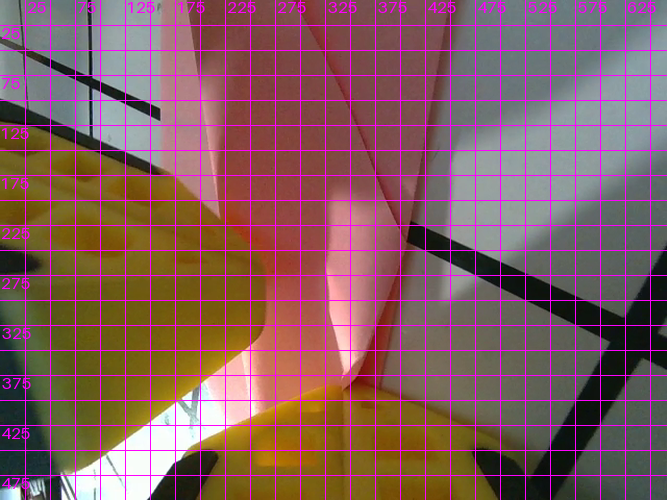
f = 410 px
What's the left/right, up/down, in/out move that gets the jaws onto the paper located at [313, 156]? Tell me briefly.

The fingertips need to go 0.6 cm left, 5.2 cm up and 1.9 cm forward.

